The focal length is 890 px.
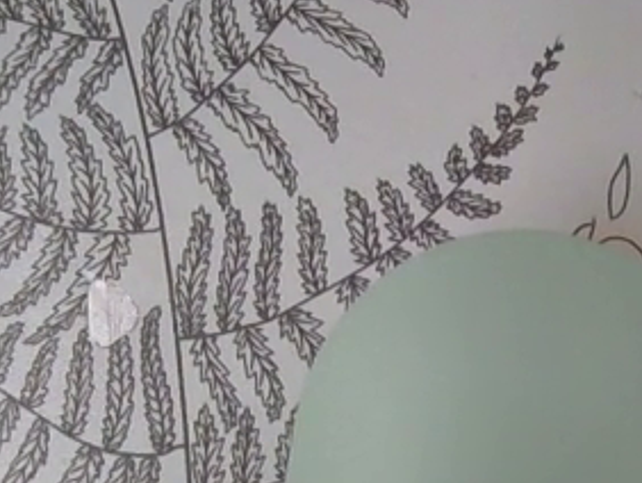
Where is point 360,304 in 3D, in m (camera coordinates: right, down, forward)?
(0.004, 0.006, 0.083)

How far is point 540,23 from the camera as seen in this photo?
107 mm

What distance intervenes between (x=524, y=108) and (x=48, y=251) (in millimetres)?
58

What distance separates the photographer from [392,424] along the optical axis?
3.07 inches

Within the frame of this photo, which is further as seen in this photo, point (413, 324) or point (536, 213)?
point (536, 213)

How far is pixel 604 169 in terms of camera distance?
0.10 metres

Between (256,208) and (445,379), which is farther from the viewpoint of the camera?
(256,208)

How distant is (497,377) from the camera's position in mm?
76

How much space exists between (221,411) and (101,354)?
1.5 centimetres

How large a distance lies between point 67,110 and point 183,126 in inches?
0.55

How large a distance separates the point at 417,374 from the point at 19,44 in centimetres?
6.8

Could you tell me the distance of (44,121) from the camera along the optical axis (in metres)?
0.11

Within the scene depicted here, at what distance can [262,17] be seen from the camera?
0.370ft

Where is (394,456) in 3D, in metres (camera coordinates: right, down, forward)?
(0.006, 0.019, 0.077)

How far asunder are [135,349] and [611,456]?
0.06 m

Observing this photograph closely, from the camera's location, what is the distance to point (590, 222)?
10.0 centimetres

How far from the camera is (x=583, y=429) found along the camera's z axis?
0.242ft

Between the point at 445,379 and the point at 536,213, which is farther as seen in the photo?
the point at 536,213

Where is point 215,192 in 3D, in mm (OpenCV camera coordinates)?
(-12, -5, 108)

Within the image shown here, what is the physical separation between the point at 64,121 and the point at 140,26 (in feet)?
0.05

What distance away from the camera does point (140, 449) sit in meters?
0.10
